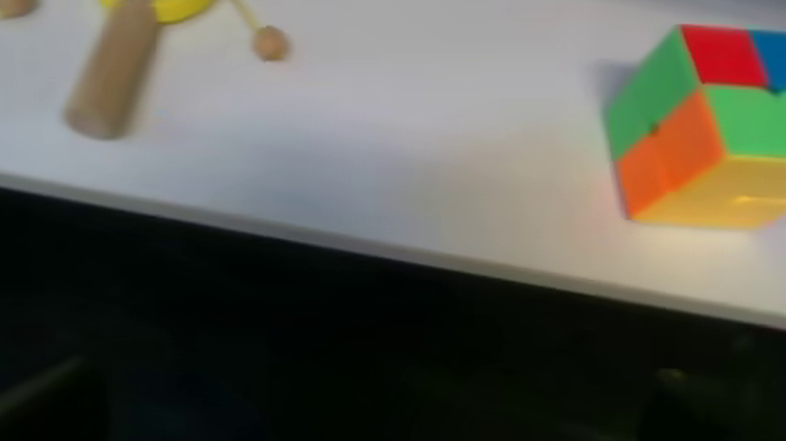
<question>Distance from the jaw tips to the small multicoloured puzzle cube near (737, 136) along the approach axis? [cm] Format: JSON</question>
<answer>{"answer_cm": 8.0}</answer>
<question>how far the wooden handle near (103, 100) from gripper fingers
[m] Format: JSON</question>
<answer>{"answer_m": 0.138}</answer>
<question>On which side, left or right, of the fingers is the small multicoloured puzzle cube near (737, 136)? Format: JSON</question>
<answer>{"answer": "right"}</answer>
